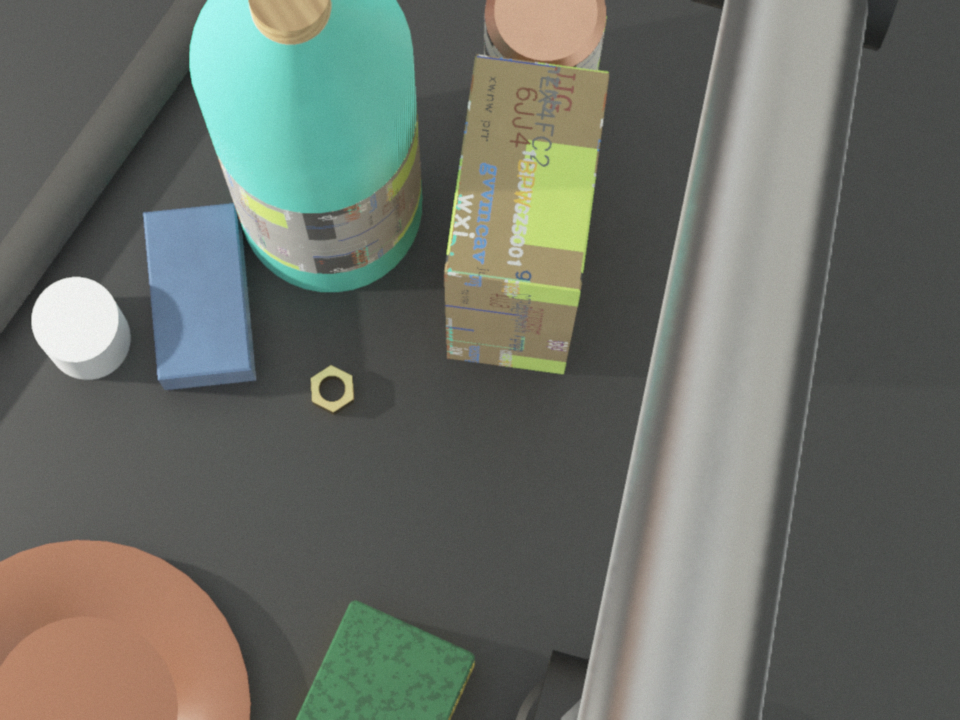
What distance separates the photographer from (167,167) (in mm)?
1257

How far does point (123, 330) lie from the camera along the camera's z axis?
1.216 metres

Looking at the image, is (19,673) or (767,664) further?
(19,673)

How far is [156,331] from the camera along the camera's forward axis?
3.978 ft

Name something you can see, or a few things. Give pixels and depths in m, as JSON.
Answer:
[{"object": "block", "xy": [199, 296], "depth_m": 1.216}, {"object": "cylinder", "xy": [81, 328], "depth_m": 1.196}]

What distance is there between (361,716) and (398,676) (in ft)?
0.080

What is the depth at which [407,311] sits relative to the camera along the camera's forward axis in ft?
4.083

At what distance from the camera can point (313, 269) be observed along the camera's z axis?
1.199 metres

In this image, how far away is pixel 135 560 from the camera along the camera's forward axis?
120.6cm

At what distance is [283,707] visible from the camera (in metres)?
1.209

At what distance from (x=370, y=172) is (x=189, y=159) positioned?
21.9cm

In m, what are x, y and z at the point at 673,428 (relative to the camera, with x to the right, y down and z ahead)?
(0.054, 0.019, 0.720)

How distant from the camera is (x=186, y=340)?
121.2 cm

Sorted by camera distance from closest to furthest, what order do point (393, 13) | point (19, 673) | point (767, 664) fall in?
point (767, 664), point (393, 13), point (19, 673)

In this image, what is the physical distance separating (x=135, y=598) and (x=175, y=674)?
40 mm

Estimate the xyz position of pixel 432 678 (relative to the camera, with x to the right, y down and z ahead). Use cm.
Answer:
(-2.1, 14.3, 117.4)

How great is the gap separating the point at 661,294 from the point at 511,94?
0.668 feet

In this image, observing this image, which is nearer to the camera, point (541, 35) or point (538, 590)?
point (541, 35)
